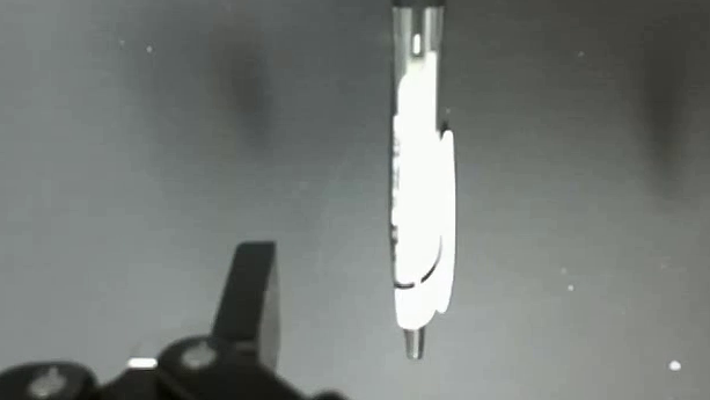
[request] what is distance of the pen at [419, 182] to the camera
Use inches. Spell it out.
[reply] Eight inches.
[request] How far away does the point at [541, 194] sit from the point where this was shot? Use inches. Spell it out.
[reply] Eight inches.
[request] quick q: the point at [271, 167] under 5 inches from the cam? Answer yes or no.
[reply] No.
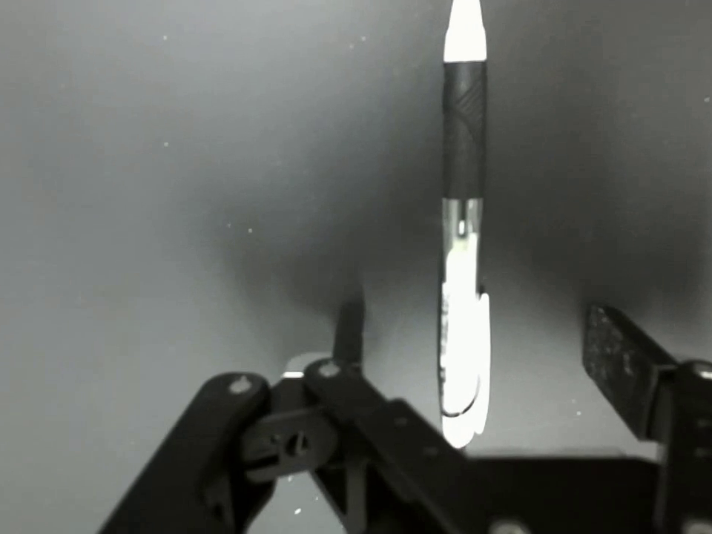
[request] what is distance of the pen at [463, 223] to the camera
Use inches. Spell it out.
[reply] Six inches.
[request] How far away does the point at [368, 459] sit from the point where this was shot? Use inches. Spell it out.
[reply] Four inches.
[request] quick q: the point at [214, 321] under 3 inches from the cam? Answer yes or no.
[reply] No.
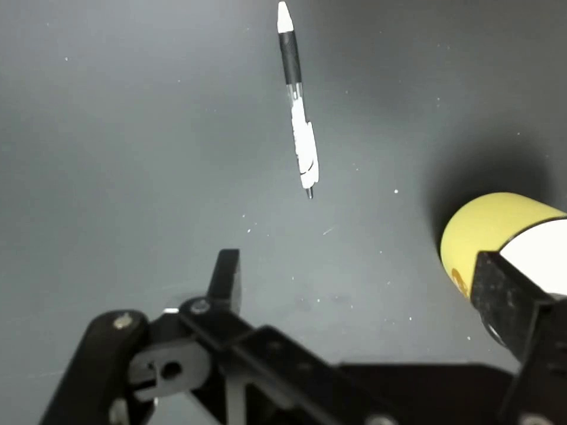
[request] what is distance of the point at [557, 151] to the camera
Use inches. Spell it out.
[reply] Thirteen inches.
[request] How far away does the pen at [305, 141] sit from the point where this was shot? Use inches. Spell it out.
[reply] Thirteen inches.
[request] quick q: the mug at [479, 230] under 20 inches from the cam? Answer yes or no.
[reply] Yes.
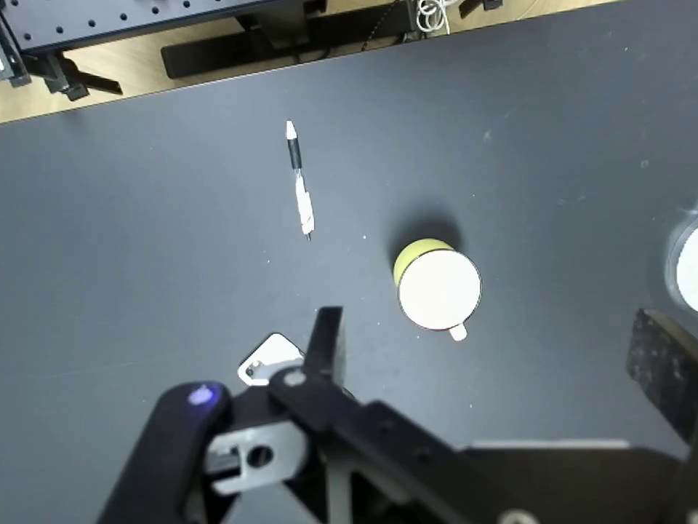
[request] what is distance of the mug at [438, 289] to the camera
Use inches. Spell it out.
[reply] Twenty-three inches.
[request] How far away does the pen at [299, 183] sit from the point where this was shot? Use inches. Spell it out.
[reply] Twenty-five inches.
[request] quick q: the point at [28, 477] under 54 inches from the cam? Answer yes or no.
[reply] Yes.
